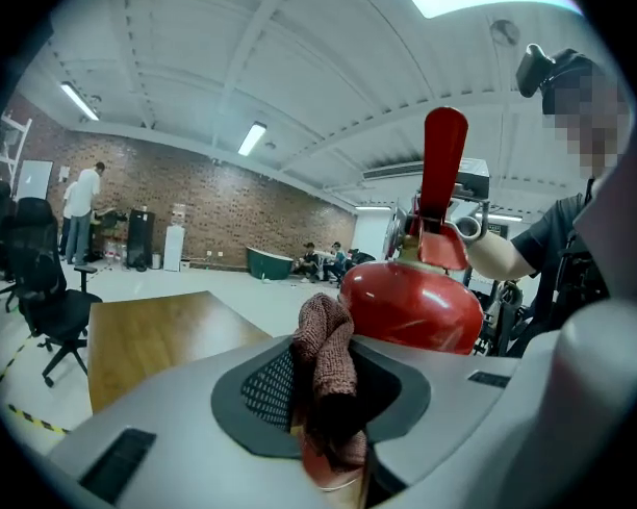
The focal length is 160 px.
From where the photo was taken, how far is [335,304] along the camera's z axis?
0.357ft

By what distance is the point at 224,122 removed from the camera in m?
2.017

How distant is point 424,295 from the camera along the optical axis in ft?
0.285

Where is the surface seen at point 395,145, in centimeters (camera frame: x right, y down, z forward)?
(125.7, -178.7, 211.0)

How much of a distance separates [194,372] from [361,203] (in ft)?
18.800

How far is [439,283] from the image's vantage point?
3.63 inches

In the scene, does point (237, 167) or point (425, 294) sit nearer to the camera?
point (425, 294)

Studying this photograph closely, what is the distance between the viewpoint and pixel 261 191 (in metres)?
3.549

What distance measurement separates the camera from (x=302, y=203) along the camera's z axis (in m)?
4.338

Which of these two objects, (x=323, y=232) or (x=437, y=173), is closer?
(x=437, y=173)

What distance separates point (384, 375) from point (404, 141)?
2.935m

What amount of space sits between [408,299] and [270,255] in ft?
11.569

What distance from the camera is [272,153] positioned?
310.2 centimetres

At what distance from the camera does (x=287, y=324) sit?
188.5cm

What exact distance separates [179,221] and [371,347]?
3.779 meters

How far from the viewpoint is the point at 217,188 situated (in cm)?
289.0

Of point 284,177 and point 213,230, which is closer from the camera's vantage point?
point 213,230

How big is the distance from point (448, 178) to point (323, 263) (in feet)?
14.516

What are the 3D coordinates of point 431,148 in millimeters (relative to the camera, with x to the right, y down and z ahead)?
(64, -60, 67)

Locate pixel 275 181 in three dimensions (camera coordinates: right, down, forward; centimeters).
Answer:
(-110.2, -186.4, 372.0)

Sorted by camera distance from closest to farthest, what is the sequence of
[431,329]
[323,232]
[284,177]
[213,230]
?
[431,329]
[213,230]
[284,177]
[323,232]

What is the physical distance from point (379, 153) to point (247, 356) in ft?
10.747

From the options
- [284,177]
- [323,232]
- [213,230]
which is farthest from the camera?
[323,232]
